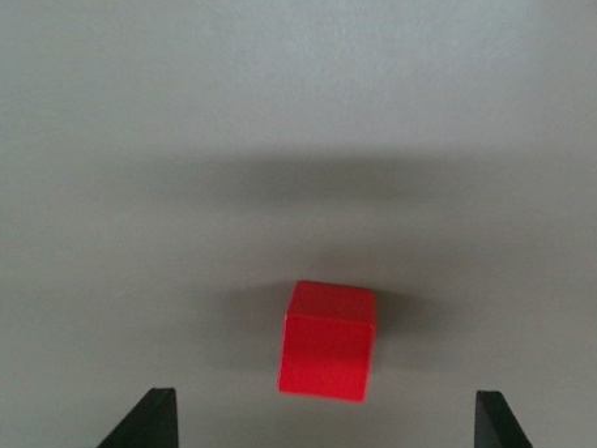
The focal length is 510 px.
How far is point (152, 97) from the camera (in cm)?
28.4
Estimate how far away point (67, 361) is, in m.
0.326
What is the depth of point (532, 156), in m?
0.294
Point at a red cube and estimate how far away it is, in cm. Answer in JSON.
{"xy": [328, 340], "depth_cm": 27.7}
